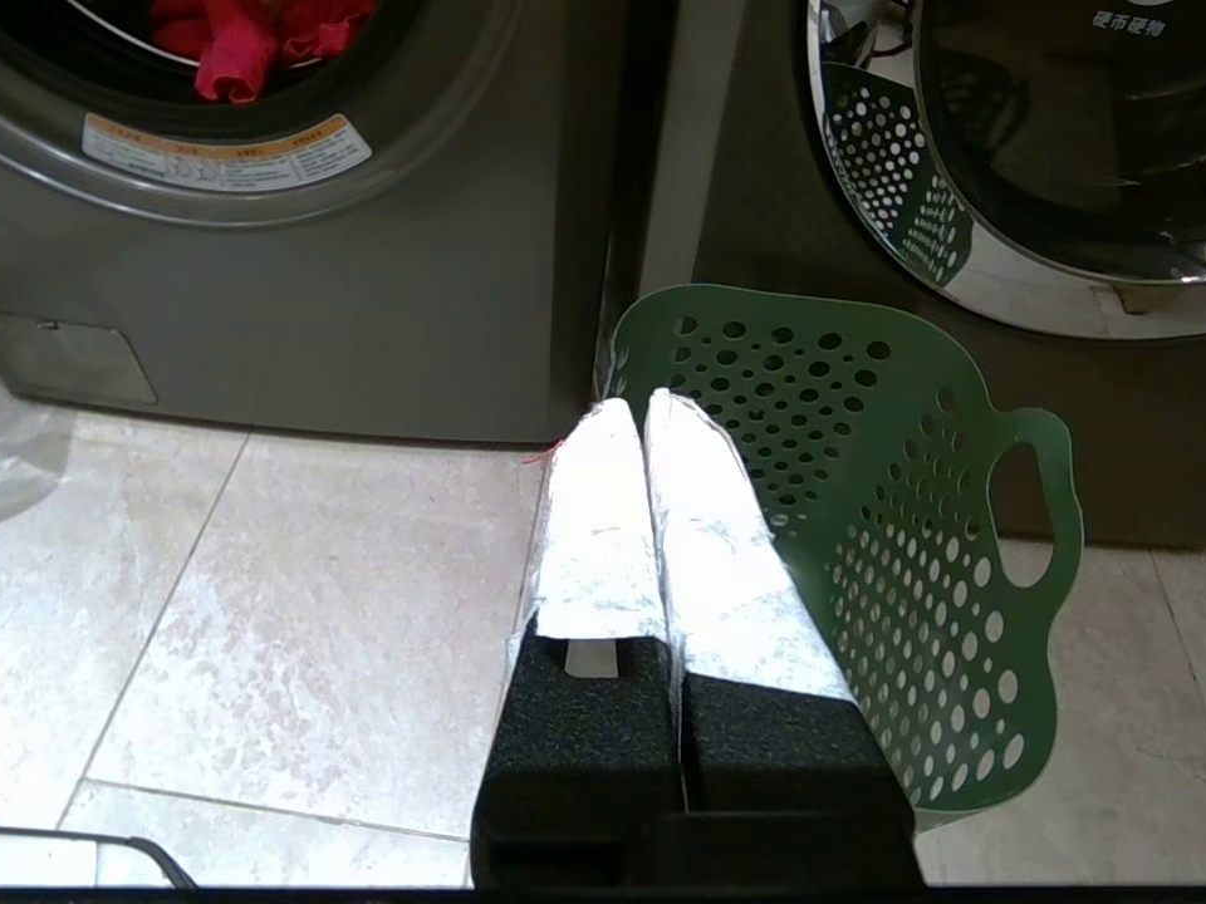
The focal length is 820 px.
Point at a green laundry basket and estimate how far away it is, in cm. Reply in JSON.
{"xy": [847, 397], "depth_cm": 70.2}
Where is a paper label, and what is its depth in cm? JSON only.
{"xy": [277, 165], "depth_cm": 64.5}
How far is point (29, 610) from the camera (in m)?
0.786
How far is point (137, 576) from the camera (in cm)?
81.6
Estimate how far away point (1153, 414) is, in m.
0.715
